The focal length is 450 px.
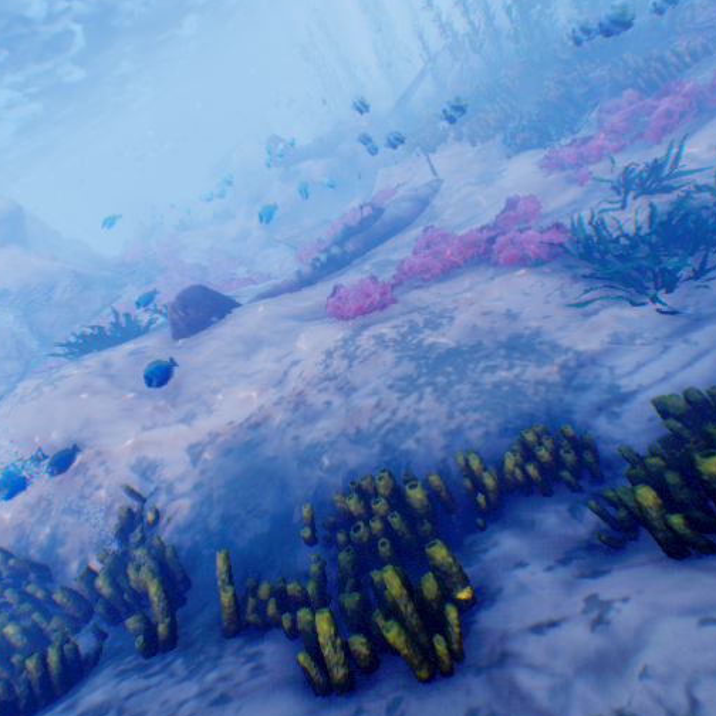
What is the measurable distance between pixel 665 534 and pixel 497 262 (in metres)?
6.73

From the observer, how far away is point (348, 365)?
794cm

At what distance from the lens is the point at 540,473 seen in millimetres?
4839

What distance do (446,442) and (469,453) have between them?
41.3 inches

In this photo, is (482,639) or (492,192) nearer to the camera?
(482,639)

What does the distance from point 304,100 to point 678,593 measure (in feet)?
214

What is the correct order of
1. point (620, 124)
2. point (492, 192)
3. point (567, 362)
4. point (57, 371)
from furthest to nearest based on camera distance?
point (492, 192) → point (620, 124) → point (57, 371) → point (567, 362)

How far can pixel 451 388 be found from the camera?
6.90 meters

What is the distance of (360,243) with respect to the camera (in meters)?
13.0

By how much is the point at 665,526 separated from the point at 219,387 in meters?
7.11

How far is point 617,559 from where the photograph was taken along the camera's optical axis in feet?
12.3

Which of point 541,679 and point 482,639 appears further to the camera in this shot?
point 482,639

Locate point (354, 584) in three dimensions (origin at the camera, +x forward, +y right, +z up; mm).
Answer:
(4191, -49, -1992)

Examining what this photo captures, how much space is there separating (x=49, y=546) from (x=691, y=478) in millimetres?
8324

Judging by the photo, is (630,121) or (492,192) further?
(492,192)

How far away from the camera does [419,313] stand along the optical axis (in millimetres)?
8870

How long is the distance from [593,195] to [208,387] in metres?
9.14

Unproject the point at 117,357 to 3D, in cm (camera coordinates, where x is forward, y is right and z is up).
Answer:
(965, -531, 3)

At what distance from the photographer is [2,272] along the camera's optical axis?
2009 centimetres

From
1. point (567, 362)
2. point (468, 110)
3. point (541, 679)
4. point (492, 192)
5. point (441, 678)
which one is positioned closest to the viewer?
point (541, 679)

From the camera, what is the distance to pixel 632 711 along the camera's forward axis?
88.5 inches

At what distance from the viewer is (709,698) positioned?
6.95ft

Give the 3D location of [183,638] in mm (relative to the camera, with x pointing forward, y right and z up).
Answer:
(4325, -1636, -2598)
